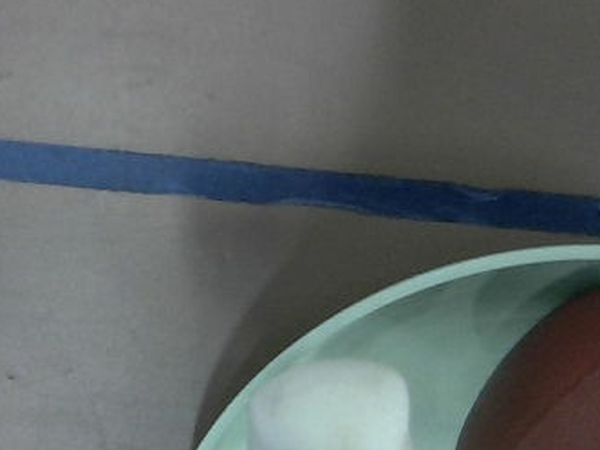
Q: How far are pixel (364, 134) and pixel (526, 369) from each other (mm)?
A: Around 65 millimetres.
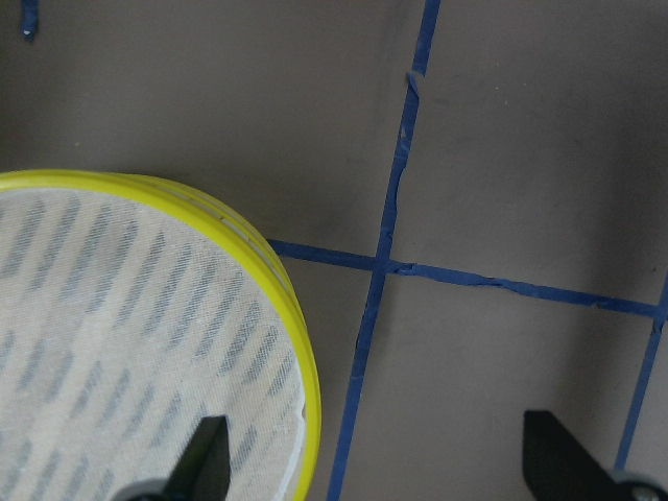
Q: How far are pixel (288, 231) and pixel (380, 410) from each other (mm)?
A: Around 150 millimetres.
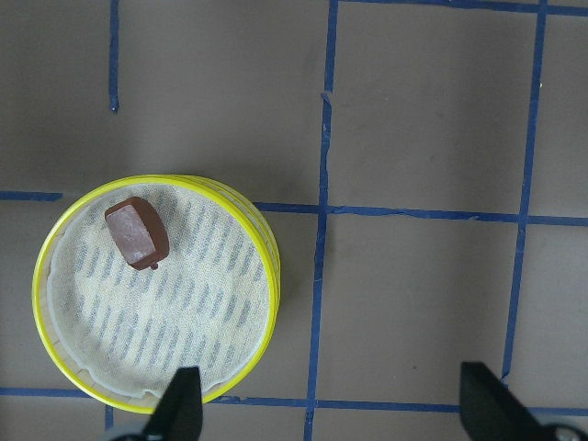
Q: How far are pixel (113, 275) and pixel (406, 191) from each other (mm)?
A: Around 328 millimetres.
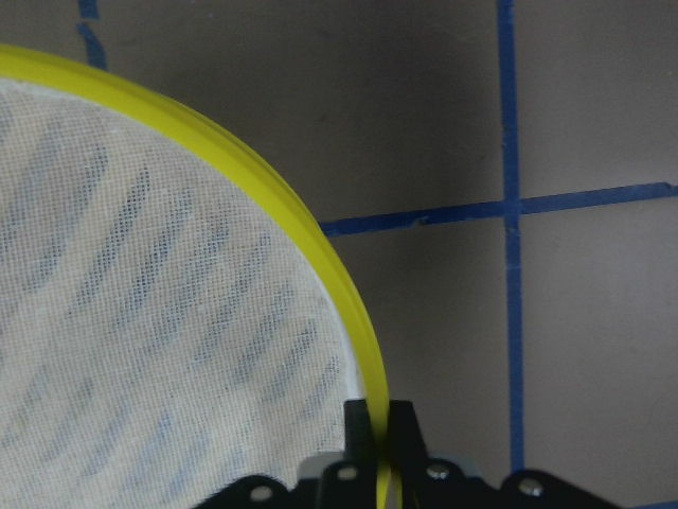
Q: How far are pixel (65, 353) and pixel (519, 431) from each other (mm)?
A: Around 292 millimetres.
